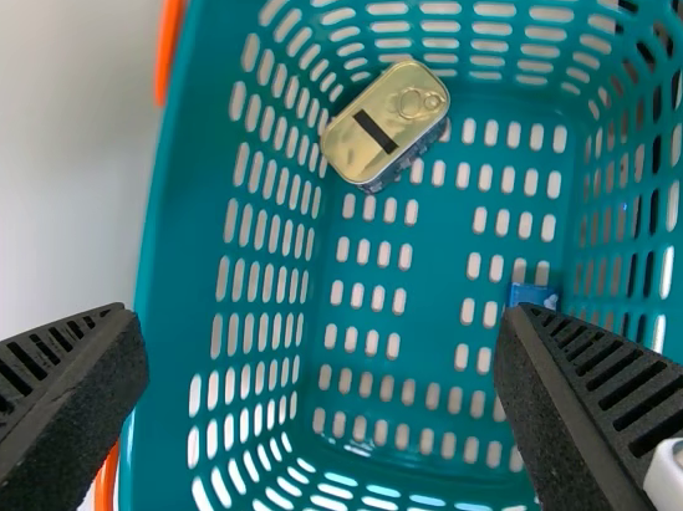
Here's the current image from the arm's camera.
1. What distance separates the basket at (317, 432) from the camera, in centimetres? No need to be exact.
~41 centimetres
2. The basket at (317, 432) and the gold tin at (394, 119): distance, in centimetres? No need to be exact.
~26 centimetres
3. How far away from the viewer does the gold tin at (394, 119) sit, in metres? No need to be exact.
~0.36 metres
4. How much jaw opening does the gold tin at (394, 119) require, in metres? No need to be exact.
~0.06 metres
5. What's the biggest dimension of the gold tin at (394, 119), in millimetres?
~101 millimetres
